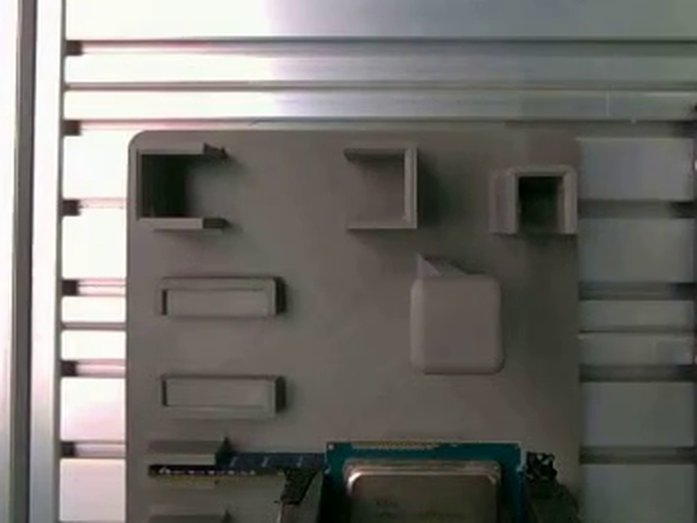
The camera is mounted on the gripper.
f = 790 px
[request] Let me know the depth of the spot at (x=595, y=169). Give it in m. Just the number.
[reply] 0.382
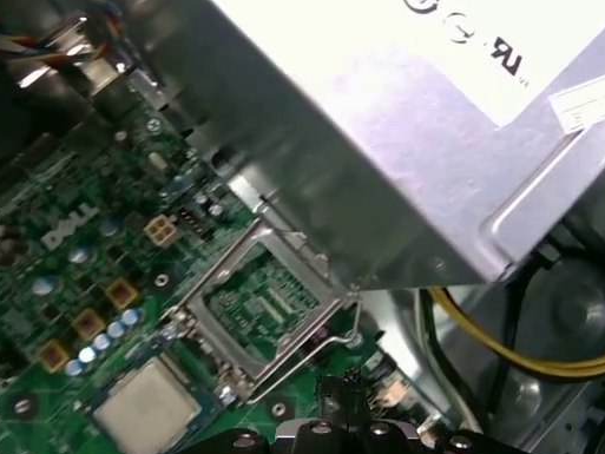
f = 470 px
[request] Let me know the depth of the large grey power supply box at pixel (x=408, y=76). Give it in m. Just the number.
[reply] 0.074
